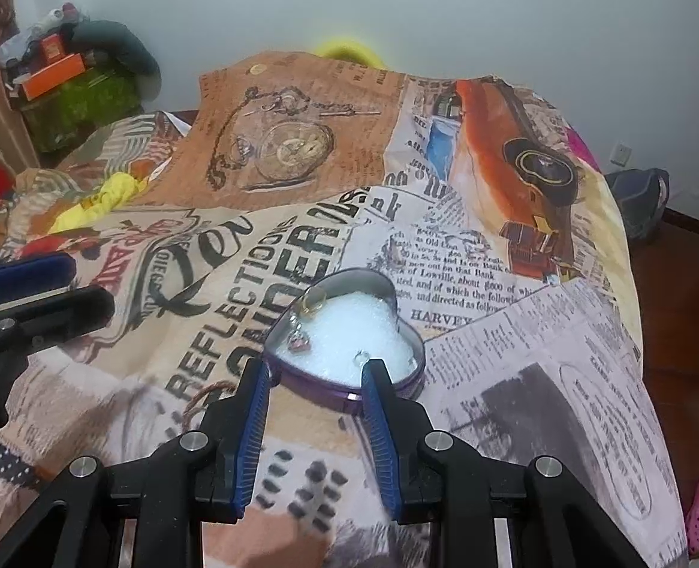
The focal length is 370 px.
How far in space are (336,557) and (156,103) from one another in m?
1.912

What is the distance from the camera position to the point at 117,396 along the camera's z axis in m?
0.205

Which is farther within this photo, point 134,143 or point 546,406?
point 134,143

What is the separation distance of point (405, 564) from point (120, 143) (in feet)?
3.817

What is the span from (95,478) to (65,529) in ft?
0.051

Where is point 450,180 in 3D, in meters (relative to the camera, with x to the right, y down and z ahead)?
(0.151, -0.151, 0.521)

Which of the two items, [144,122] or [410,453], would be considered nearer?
[410,453]

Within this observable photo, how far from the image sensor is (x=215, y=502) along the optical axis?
0.204ft

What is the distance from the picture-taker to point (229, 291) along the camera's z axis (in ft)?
0.942

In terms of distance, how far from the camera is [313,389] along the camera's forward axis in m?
0.215

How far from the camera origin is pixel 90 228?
0.404 m

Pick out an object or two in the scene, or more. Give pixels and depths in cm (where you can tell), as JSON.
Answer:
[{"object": "purple heart-shaped tin", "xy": [347, 341], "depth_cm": 23.8}, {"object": "newspaper-print cover", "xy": [531, 304], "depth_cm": 27.8}, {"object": "gold ring", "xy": [314, 301]}, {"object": "pink-stone pendant", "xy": [302, 341], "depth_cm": 23.2}]

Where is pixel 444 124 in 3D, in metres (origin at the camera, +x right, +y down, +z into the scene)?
(0.179, -0.288, 0.618)

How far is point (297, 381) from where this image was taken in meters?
0.220

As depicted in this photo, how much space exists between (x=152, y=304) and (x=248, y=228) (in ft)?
0.432

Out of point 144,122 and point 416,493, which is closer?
point 416,493

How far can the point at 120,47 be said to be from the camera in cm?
108.8

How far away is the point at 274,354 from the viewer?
0.719ft
